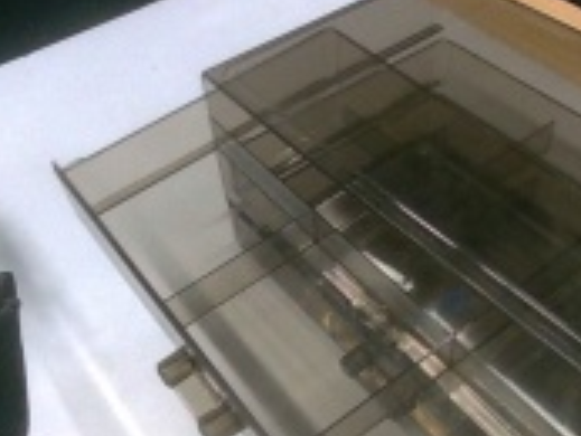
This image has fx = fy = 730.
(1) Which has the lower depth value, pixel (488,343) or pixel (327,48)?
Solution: pixel (488,343)
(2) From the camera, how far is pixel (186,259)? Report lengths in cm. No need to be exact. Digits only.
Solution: 37
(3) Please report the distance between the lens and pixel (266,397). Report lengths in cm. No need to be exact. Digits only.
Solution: 31
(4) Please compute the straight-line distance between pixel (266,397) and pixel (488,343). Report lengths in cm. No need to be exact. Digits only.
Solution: 11
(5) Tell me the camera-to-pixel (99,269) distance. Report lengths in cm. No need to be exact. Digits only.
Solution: 37
